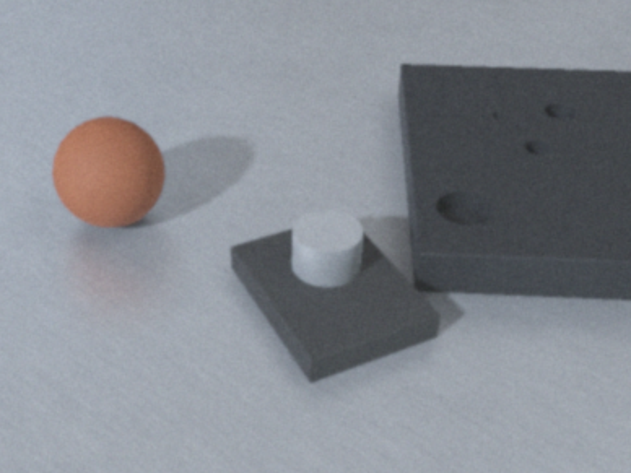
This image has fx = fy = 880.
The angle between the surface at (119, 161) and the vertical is 41 degrees.
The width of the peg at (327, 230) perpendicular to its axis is 0.023 m.
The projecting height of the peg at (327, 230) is 0.014 m.
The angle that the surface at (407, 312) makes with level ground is 0 degrees.
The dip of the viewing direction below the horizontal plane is 38 degrees.
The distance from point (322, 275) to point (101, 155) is 0.086 m.
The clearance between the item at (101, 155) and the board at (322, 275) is 0.034 m.
